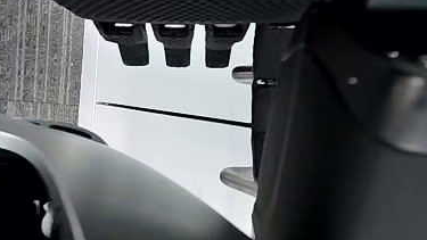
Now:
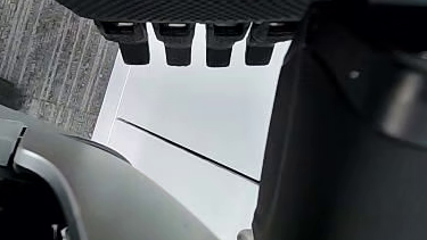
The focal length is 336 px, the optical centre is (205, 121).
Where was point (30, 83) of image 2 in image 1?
[0, 85]
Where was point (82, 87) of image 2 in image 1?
[55, 79]
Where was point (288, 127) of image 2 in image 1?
on the gripper
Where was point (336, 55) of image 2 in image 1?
on the gripper
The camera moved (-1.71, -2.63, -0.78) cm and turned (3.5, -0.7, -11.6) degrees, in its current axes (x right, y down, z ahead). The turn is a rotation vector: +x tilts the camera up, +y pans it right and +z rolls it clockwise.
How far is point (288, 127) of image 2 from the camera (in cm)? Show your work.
Match in image 1: it moves with the camera, so can't triangulate
Estimated depth: about 5.5 cm
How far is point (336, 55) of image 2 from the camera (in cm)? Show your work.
Match in image 1: it moves with the camera, so can't triangulate
Estimated depth: about 4.6 cm
